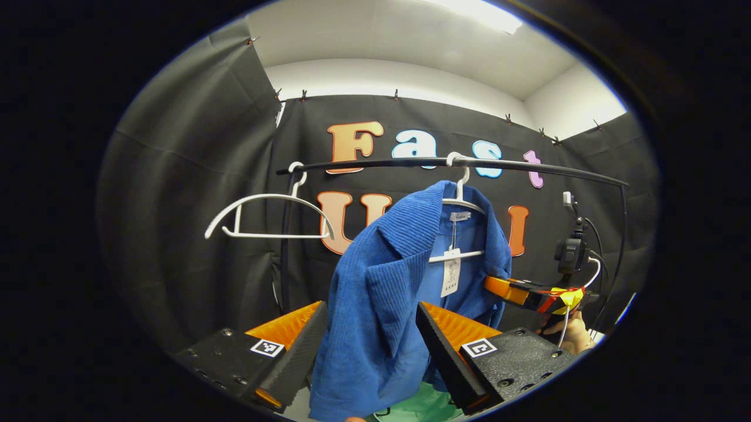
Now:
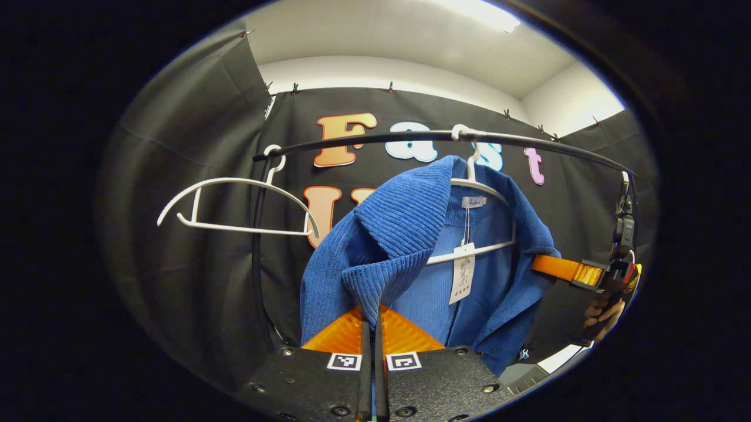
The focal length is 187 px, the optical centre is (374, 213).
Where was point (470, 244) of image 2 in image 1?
[457, 249]
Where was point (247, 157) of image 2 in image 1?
[262, 163]
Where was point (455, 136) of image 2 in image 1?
[449, 163]
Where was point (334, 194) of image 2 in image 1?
[345, 199]
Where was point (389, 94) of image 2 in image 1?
[394, 102]
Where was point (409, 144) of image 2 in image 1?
[414, 151]
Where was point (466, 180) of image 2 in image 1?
[454, 200]
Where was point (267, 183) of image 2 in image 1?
[293, 195]
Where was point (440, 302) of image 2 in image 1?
[434, 295]
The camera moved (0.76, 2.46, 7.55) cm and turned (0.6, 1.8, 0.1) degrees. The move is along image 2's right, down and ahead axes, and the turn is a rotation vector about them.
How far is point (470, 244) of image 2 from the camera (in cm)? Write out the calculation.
In image 1: (457, 249)
Lens distortion: too large to triangulate
Depth by eye ≈ 20.8 cm
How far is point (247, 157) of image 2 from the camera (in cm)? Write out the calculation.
In image 1: (262, 163)
Lens distortion: too large to triangulate
Depth by eye ≈ 66.4 cm
